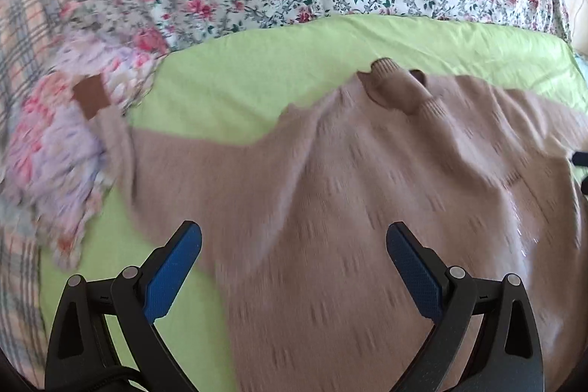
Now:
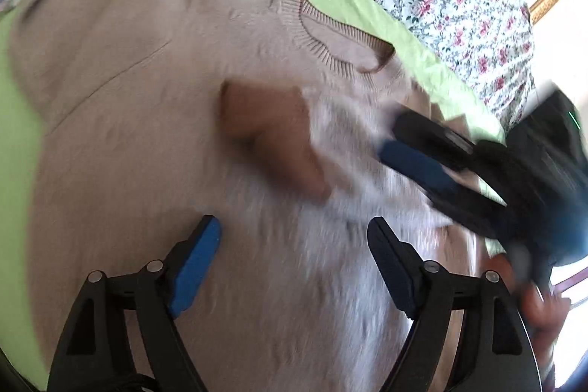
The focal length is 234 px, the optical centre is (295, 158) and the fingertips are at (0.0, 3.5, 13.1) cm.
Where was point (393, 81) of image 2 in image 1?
[446, 101]
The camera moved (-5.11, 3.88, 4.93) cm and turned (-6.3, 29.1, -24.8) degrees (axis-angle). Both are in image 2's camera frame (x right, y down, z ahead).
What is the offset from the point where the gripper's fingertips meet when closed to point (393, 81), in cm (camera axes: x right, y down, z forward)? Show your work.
In image 1: (446, 101)
Lens distortion: too large to triangulate
Depth by eye: about 30.5 cm
Right of the camera: about 14.2 cm
Down from the camera: about -11.0 cm
From the fingertips = (right, down, depth) - fingertips = (14.2, -11.0, 30.5) - (0.0, 3.5, 13.1) = (14.2, -14.5, 17.4) cm
Between the fingers? no
